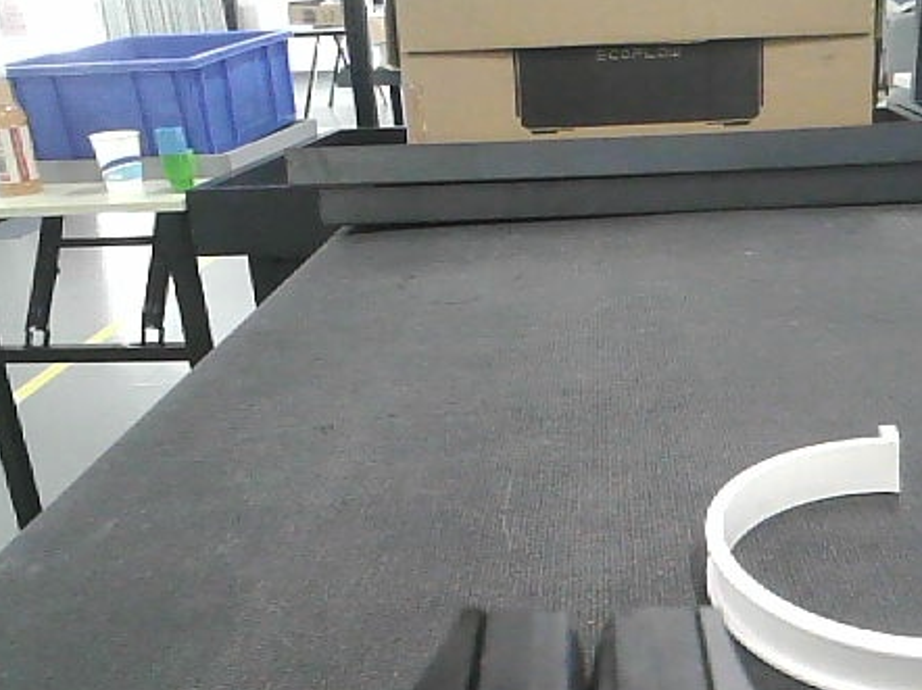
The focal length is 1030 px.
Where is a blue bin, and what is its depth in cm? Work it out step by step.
Location: (222, 86)
Edges: (18, 101), (291, 89)
Apparent size = √((291 - 18)² + (101 - 89)²) = 273 px
Physical size ≈ 45.6 cm
Distance = focal length × physical size / apparent size = 1030 × 45.6 / 273 = 172.0 cm
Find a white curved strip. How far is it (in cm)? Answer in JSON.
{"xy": [893, 670], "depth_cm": 33.7}
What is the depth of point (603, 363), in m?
0.659
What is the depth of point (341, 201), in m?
1.050
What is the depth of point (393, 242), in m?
1.012
